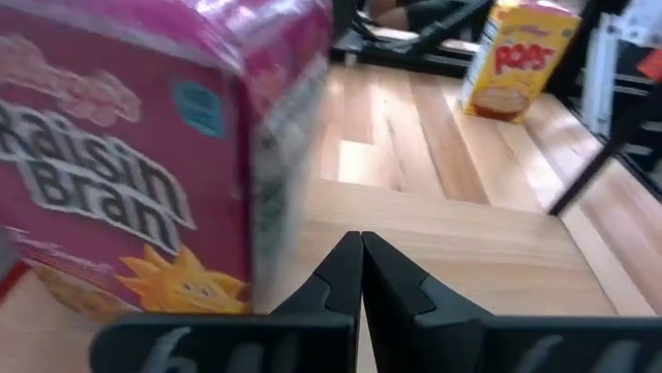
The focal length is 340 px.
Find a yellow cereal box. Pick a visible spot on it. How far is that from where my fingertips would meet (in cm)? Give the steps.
Where the fingertips would meet: at (364, 248), depth ≈ 11.0 cm
Yellow cereal box: at (532, 26), depth ≈ 33.4 cm
Ahead = object depth - fingertip depth = 33.4 - 11.0 = 22.4 cm
Right of the fingertips ≈ 19.0 cm
Down from the fingertips ≈ -18.3 cm
Total distance = sqrt(ahead^2 + right^2 + down^2) = sqrt(22.4^2 + 19.0^2 + (-18.3)^2) = 34.6 cm
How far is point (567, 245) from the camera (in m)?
0.20
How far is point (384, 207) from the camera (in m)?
0.20
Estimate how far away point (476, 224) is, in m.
0.20
